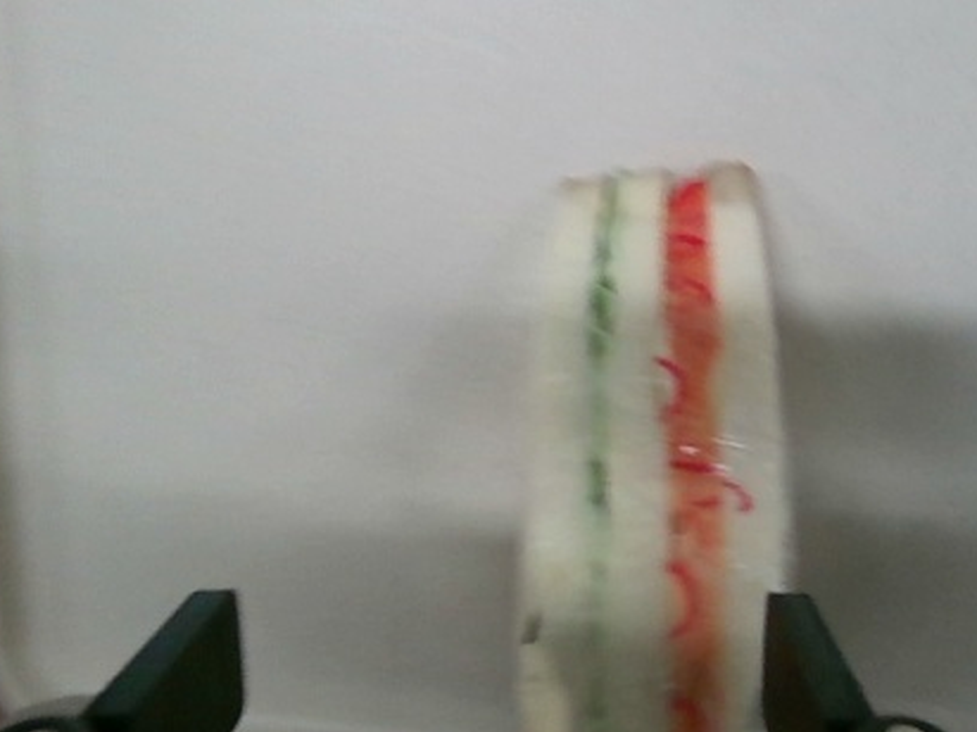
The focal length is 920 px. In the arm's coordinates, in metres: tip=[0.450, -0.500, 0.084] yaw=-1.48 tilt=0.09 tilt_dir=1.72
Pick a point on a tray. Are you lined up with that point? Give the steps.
Tray: pixel (243, 207)
Where the gripper would land: (523, 569)
Error right in the image ≈ -0.081 m
Error up in the image ≈ 0.067 m
Image right, in the arm's axes = (cos(yaw), sin(yaw)) = (cos(-1.48), sin(-1.48)) = (0.091, -0.996)
Image up, in the arm's axes = (-sin(yaw), cos(yaw)) = (0.996, 0.091)
Move = error right · image right + error up · image up = -0.081 · (0.091, -0.996) + 0.067 · (0.996, 0.091) = (0.059, 0.087) m
Target = tip + move = (0.450, -0.500) + (0.059, 0.087) = (0.509, -0.413) m
Distance to move = √(0.059² + 0.087²) = 0.105 m
Lined up (within 0.02 m)? 0.105 ≥ 0.02, so no
